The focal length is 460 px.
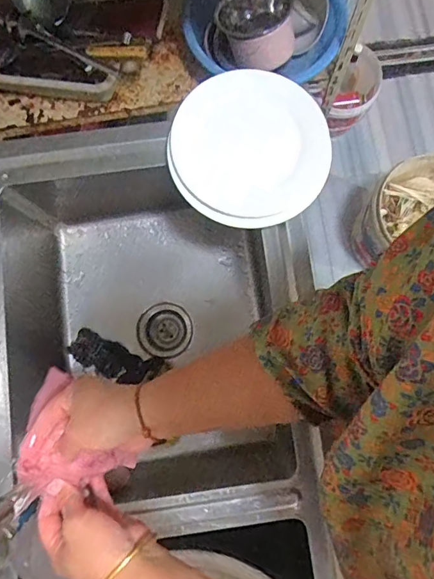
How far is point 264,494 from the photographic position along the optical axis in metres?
0.667

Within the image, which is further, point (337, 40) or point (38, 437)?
point (337, 40)

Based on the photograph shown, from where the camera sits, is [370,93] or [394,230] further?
[370,93]

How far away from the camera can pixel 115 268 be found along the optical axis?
95.5 cm

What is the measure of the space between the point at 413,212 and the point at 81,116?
3.001 ft

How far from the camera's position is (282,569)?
662 millimetres

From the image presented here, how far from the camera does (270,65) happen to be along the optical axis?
3.025ft

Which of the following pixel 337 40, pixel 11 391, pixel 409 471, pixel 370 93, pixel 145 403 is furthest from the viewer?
pixel 370 93

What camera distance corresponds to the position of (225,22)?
84.6cm

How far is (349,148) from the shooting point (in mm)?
1423

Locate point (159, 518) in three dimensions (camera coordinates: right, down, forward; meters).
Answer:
(-0.079, 0.318, 0.661)

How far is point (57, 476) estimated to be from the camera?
48.3 centimetres

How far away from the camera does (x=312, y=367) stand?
374 millimetres

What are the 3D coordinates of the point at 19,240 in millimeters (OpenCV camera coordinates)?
(-340, -86, 795)

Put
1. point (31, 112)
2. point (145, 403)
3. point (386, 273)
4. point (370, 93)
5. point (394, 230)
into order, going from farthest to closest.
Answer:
point (370, 93), point (394, 230), point (31, 112), point (145, 403), point (386, 273)

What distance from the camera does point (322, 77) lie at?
0.985m

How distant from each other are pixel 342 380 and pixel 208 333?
58.2cm

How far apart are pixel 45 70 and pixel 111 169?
0.401m

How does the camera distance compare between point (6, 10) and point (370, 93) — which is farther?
point (370, 93)

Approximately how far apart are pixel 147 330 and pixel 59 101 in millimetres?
536

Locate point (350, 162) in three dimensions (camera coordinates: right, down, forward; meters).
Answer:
(0.433, -0.413, 1.450)

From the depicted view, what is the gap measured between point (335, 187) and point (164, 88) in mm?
710

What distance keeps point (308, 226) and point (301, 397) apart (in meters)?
1.099
